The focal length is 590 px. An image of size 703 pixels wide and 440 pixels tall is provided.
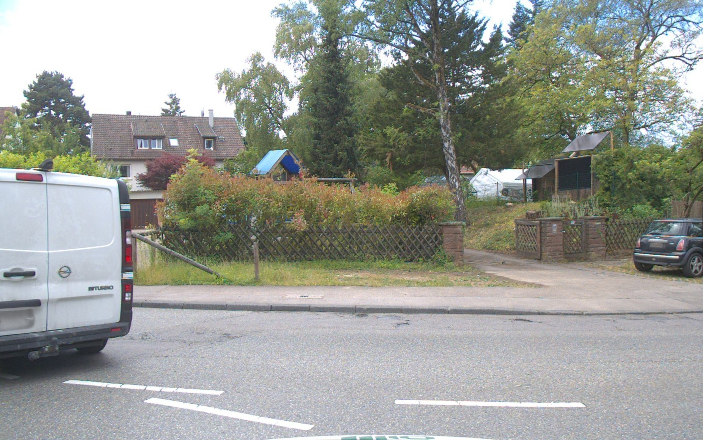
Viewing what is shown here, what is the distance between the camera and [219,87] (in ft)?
132

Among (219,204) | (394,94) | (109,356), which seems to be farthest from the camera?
(394,94)

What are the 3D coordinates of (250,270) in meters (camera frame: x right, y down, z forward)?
(-2.35, 1.12, 13.02)

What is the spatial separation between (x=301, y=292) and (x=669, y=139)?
14.3m

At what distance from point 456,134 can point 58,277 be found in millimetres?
21511

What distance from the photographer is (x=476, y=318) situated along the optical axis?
377 inches

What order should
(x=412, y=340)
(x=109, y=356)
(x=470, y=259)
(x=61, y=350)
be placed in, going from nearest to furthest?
(x=61, y=350) < (x=109, y=356) < (x=412, y=340) < (x=470, y=259)

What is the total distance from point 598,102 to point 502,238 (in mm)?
11241

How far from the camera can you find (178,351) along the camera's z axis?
23.2 ft

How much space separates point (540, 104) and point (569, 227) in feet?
46.0

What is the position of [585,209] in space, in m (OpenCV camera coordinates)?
(8.29, -0.24, 21.48)

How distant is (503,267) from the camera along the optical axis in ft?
52.6

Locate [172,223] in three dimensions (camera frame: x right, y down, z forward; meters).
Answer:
(-4.70, 0.18, 15.03)

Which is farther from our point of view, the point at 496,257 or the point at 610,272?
the point at 496,257

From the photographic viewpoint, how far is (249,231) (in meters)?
15.0

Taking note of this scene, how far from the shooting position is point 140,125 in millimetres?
61640

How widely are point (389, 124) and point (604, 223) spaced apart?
1138cm

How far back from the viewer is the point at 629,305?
417 inches

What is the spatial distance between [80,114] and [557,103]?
60.0m

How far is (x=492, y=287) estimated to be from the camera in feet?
39.2

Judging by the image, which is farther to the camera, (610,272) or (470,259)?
(470,259)

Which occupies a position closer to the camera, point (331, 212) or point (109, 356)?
point (109, 356)

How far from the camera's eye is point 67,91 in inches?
2795
